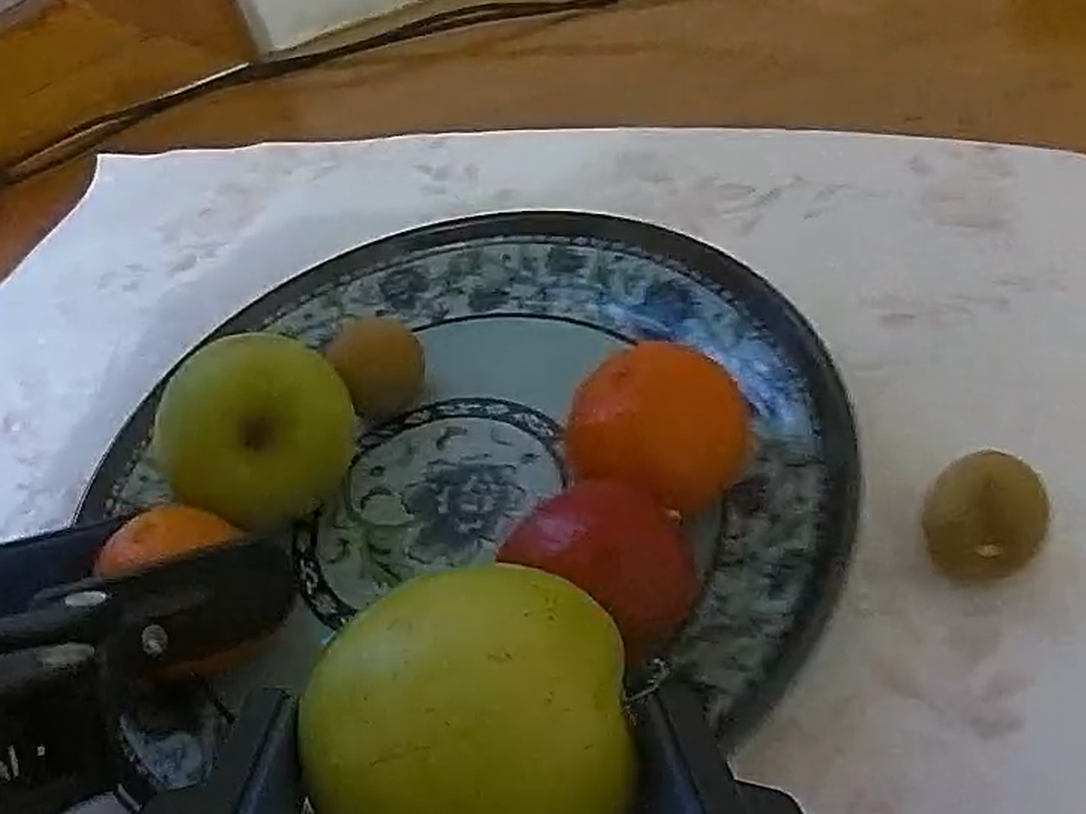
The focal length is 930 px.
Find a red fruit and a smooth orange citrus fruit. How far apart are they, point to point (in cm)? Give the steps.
Red fruit: pixel (603, 539), depth ≈ 14.6 cm
Smooth orange citrus fruit: pixel (661, 418), depth ≈ 16.3 cm
Offset across the image ≈ 2.4 cm
Depth offset = 16.3 − 14.6 = 1.7 cm
Total distance = √(offset across the image² + depth offset²) = √(2.4² + 1.7²) = 2.9 cm
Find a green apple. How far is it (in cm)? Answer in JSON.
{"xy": [470, 762], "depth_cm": 10.0}
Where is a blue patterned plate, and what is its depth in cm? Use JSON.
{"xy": [519, 303], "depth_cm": 23.4}
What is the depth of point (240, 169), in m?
0.36
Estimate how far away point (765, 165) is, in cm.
26.4
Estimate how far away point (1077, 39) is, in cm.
27.8
